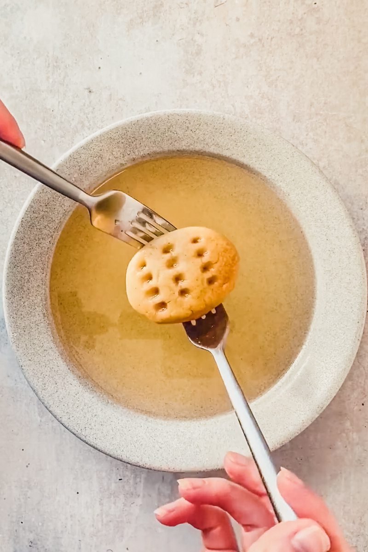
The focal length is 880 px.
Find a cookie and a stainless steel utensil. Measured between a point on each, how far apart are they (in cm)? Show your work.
Cookie: at (181, 275), depth ≈ 52.8 cm
Stainless steel utensil: at (252, 434), depth ≈ 50.9 cm
Gap in the image plane ≈ 10.1 cm
Depth gap = 52.8 - 50.9 = 1.9 cm
Distance = √(gap in the image plane² + depth gap²) = √(10.1² + 1.9²) = 10.3 cm
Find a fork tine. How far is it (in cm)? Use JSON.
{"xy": [155, 220], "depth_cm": 54.6}
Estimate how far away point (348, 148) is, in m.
0.59
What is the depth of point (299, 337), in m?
0.57
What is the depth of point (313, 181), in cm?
55.0
